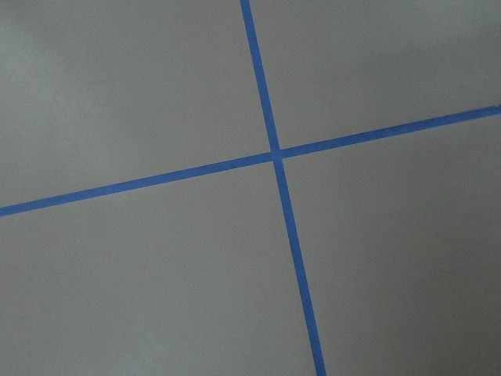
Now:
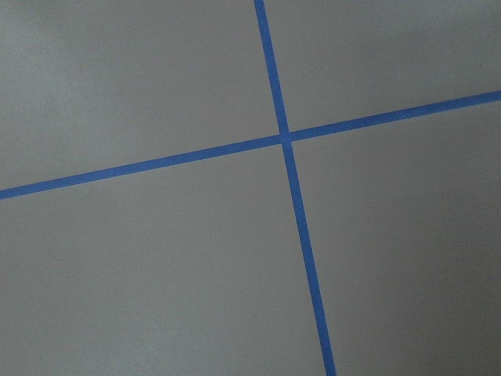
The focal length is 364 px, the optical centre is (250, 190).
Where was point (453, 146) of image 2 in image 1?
[437, 162]
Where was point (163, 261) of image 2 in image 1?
[159, 275]
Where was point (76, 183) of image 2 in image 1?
[75, 200]
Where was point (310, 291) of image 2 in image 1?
[301, 303]
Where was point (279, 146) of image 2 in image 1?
[271, 163]
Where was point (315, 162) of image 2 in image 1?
[305, 178]
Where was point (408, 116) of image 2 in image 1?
[393, 133]
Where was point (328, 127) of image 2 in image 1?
[317, 144]
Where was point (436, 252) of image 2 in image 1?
[423, 264]
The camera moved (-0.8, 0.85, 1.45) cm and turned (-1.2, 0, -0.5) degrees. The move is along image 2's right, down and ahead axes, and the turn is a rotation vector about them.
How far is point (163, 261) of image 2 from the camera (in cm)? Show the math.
In image 1: (159, 275)
Lens distortion: small
Corrected for the turn = (159, 275) rotated by (1.2, 0, 0.5) degrees = (159, 266)
Disparity in y = 266 - 261 = 5 px, too small to triangulate
Depth by eye ≈ 38.6 cm
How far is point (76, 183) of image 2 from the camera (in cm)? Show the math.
In image 1: (75, 200)
Lens distortion: small
Corrected for the turn = (75, 200) rotated by (1.2, 0, 0.5) degrees = (75, 191)
Disparity in y = 191 - 183 = 8 px, too small to triangulate
Depth by eye ≈ 39.5 cm
